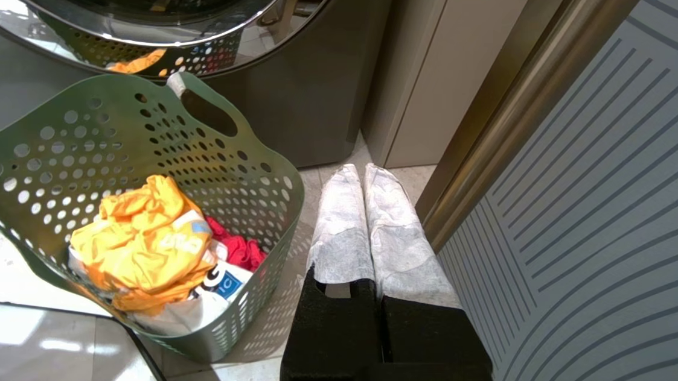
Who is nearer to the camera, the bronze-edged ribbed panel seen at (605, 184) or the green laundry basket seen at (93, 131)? The bronze-edged ribbed panel
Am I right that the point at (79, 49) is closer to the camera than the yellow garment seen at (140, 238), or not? Yes
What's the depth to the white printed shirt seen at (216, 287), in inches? Roughly 25.1 inches
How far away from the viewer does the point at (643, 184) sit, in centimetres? Roughly 22.5 centimetres
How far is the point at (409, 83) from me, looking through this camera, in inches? Roughly 28.1 inches
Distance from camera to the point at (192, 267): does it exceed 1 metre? No
